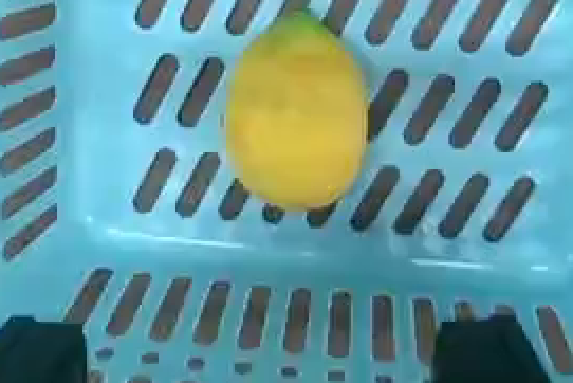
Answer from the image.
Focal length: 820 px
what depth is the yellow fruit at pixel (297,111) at About 33.7 cm.
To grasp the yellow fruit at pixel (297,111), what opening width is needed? About 6.1 cm.
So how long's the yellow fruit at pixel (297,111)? About 8.6 cm.
